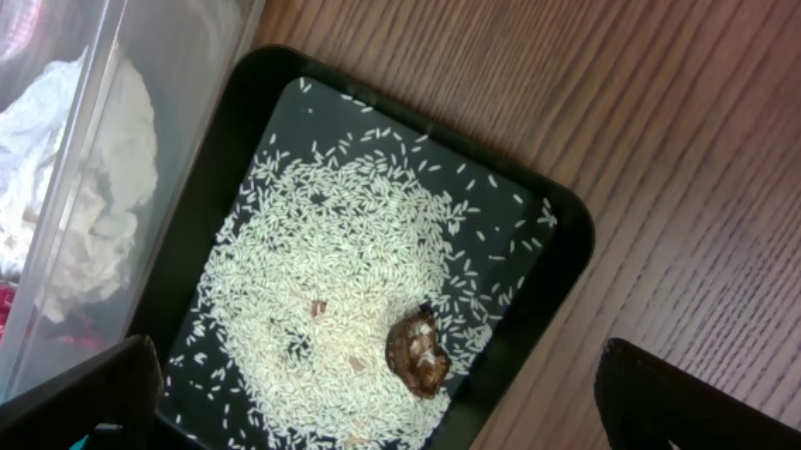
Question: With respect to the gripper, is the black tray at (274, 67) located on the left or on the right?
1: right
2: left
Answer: 2

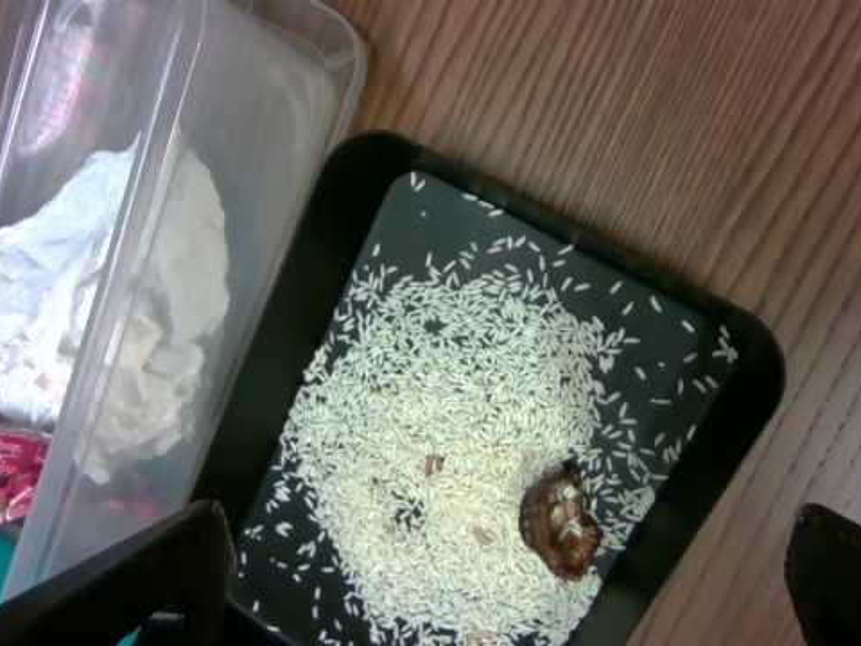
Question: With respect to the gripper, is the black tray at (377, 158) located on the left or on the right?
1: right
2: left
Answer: 2

